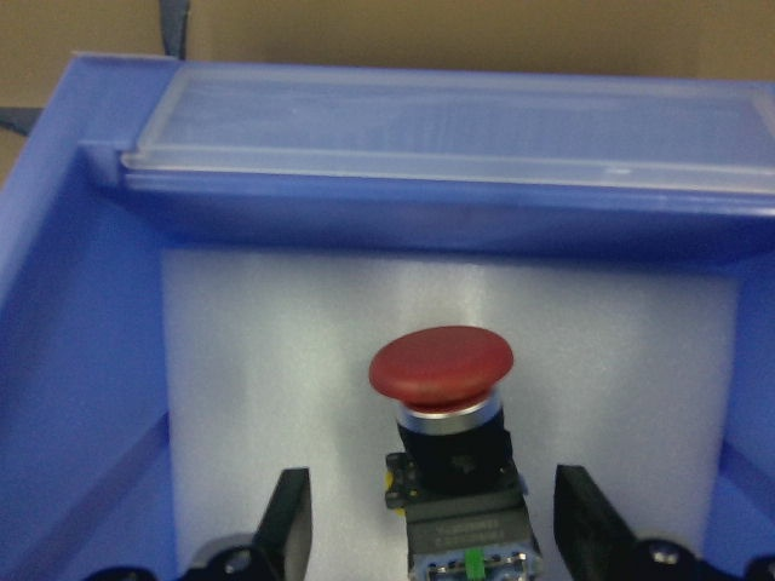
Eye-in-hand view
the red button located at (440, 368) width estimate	38 mm
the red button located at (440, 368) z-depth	145 mm
